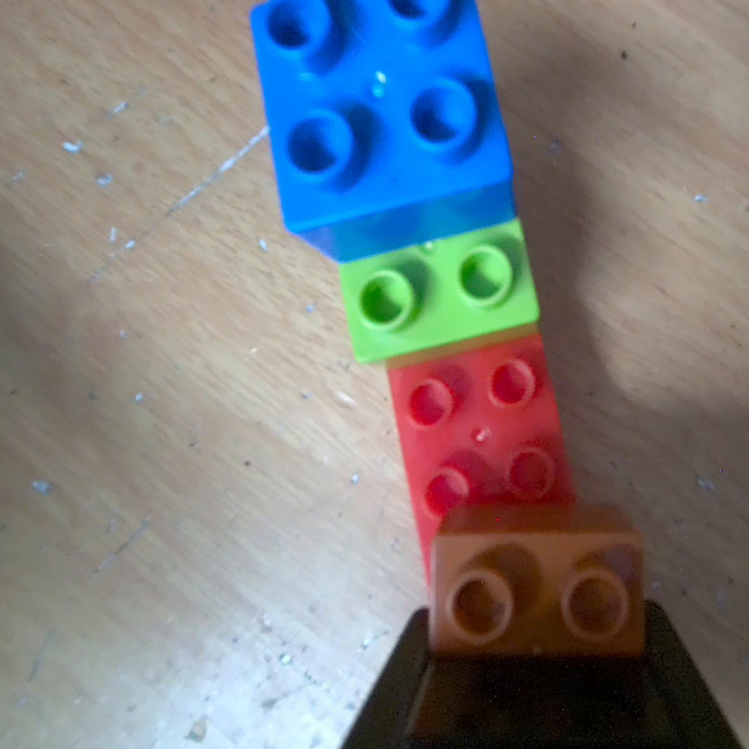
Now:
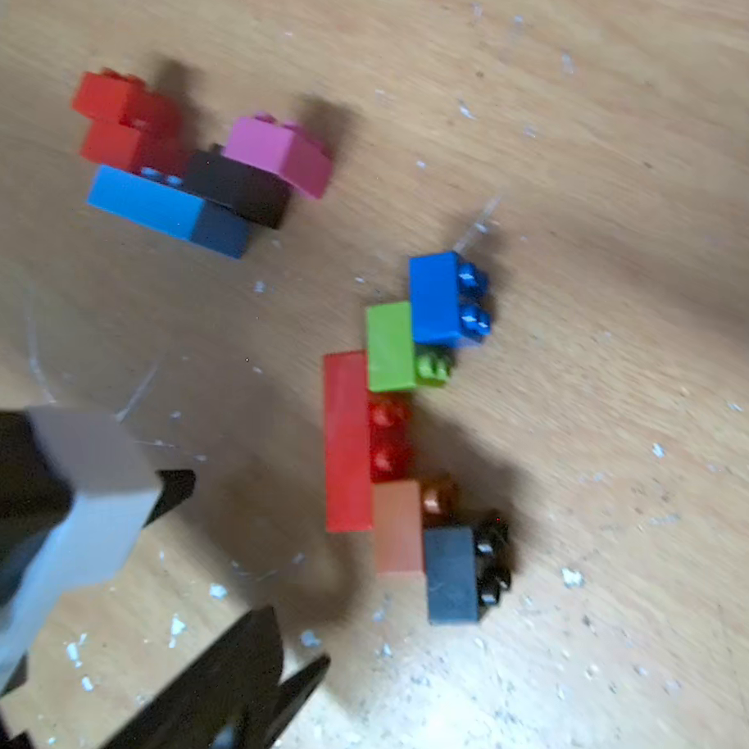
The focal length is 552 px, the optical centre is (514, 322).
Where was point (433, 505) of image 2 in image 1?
moved
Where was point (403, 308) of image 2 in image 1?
moved
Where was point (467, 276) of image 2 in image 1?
moved
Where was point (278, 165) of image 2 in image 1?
out of view
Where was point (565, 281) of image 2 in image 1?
hidden
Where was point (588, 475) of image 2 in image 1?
hidden
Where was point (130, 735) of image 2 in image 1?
on the gripper
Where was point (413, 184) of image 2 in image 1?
out of view
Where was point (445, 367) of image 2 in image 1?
moved
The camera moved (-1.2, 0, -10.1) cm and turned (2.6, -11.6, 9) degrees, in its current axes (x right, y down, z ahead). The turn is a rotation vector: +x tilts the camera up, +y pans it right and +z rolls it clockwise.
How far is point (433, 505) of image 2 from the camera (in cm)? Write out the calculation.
In image 1: it moved, so can't triangulate
Depth by eye ≈ 20.8 cm
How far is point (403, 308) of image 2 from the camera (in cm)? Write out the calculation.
In image 1: it moved, so can't triangulate
Depth by eye ≈ 21.9 cm
